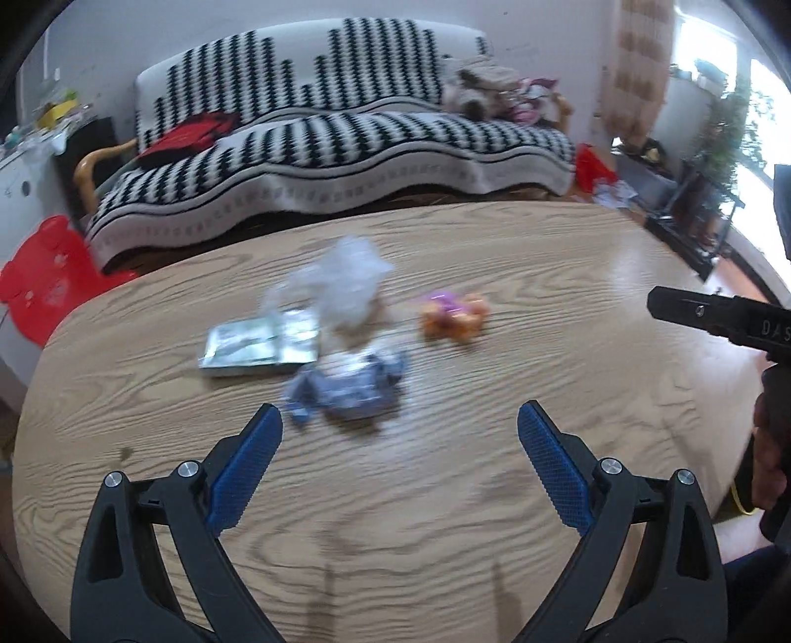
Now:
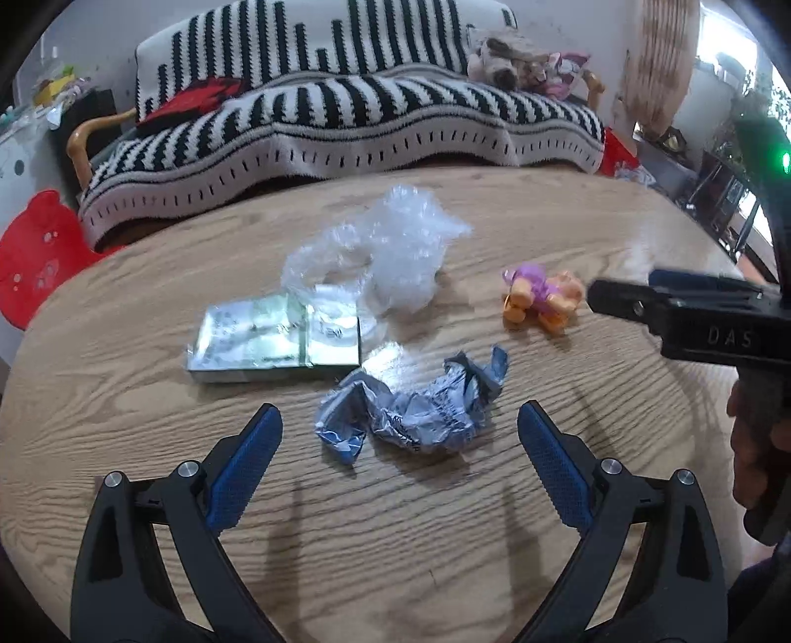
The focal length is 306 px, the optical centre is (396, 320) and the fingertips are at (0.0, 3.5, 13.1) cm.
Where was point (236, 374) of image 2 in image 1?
[234, 370]
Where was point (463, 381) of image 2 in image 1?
[373, 370]
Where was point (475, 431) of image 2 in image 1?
[380, 403]
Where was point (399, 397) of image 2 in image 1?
[329, 380]
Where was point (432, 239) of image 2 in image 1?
[367, 276]
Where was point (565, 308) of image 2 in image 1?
[468, 322]
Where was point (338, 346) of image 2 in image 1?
[300, 351]
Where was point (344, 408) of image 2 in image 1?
[299, 388]
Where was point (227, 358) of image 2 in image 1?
[227, 359]
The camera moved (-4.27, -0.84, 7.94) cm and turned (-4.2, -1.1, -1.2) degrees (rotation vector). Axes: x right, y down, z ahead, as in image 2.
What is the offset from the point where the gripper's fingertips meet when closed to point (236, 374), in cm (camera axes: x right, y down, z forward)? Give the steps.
Same point in image 1: (234, 370)
Lens distortion: large, but it has little effect on this depth
Corrected for the turn = (234, 370) rotated by (4.2, 1.1, 1.2) degrees = (242, 344)
Parallax in y = 344 - 374 = -30 px
Pixels from centre = 344 - 320 = 24 px
Depth = (focal length * move down - pixels from centre * move ahead) / parallax = (306 * (-0.84) - 24 * 7.94) / (-30) = (-257.04 - 190.56) / (-30) = -447.6 / (-30) = 14.9 cm
Right of the camera ≈ -8.8 cm
Down from the camera ≈ 3.0 cm
From the fingertips = (right, down, depth) - fingertips = (-8.8, 3.0, 14.9) - (0.0, 3.5, 13.1) = (-8.8, -0.5, 1.8) cm
Between the fingers? no
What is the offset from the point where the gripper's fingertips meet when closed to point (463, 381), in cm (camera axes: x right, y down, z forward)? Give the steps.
Same point in image 1: (373, 370)
Lens distortion: small
Corrected for the turn = (373, 370) rotated by (4.2, 1.1, 1.2) degrees = (378, 347)
Parallax in x = 378 - 463 = -85 px
Pixels from centre = 378 - 396 = -18 px
Depth = (focal length * move right - pixels from centre * move ahead) / parallax = (306 * (-4.27) - (-18) * 7.94) / (-85) = (-1306.62 - (-142.92)) / (-85) = -1163.7 / (-85) = 13.7 cm
Right of the camera = (x - centre x) * depth / focal length = (463 - 396) * 13.7 / 306 = 3.0 cm
Down from the camera = (y - centre y) * depth / focal length = (381 - 320) * 13.7 / 306 = 2.7 cm
From the fingertips = (right, down, depth) - fingertips = (3.0, 2.7, 13.7) - (0.0, 3.5, 13.1) = (3.0, -0.8, 0.6) cm
Between the fingers? maybe
